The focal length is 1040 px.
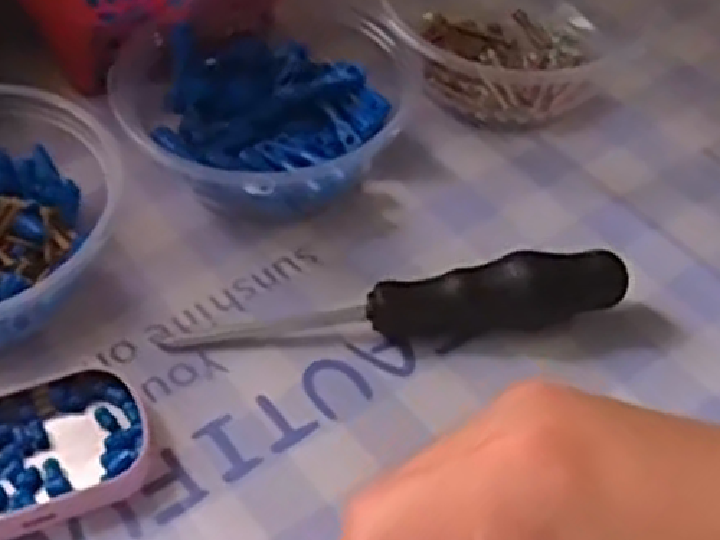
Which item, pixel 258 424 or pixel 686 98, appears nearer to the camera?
pixel 258 424

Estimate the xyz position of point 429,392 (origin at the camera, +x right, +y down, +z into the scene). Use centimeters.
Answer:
(2.3, 4.1, 35.6)

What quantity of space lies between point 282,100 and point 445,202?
0.077 meters

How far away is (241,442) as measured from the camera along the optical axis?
1.118 feet

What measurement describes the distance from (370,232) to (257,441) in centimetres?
10.0

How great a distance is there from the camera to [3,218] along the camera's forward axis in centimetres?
37.7

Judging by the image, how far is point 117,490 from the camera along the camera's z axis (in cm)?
32.5

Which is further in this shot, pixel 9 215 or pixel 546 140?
pixel 546 140

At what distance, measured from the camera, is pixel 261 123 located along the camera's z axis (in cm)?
41.4

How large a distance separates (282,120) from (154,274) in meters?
0.082

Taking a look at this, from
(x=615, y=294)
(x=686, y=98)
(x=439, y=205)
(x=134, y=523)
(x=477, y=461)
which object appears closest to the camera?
(x=477, y=461)

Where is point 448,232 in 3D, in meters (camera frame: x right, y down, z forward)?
(0.033, -0.014, 0.402)

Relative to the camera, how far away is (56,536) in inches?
12.43

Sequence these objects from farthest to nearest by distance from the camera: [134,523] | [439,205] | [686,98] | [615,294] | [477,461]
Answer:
[686,98] → [439,205] → [615,294] → [134,523] → [477,461]

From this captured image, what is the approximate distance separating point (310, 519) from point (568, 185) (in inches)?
6.87

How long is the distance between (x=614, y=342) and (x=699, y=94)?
0.139m

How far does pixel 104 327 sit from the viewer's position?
14.47 inches

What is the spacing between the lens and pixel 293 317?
14.71 inches

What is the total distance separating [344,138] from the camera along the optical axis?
0.414 meters

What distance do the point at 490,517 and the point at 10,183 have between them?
242 mm

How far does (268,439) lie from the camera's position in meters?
0.342

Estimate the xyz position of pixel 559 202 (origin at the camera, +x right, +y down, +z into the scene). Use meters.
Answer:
(0.077, -0.026, 0.413)

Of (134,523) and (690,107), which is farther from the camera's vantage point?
(690,107)
